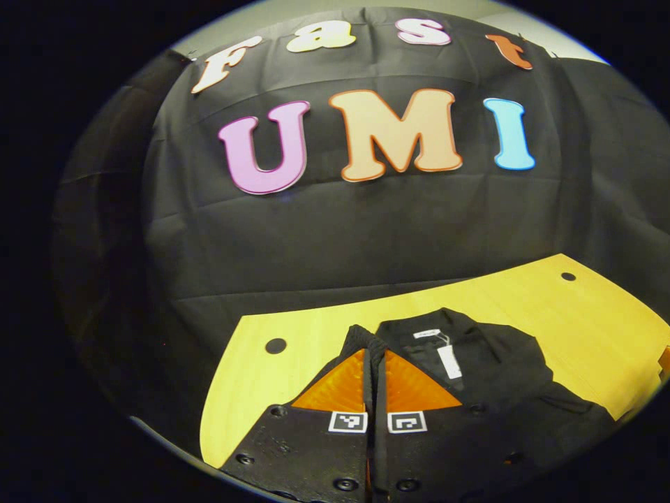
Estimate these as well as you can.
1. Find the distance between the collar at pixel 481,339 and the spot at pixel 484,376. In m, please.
Approximately 0.093 m.
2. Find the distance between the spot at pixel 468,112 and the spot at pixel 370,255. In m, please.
Approximately 0.572 m.
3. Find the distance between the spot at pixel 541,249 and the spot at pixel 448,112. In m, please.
Approximately 0.614 m.
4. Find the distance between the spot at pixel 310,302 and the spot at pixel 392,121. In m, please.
Approximately 0.655 m.
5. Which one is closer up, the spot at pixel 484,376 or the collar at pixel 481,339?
The spot at pixel 484,376.
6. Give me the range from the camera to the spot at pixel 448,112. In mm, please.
Approximately 431 mm.
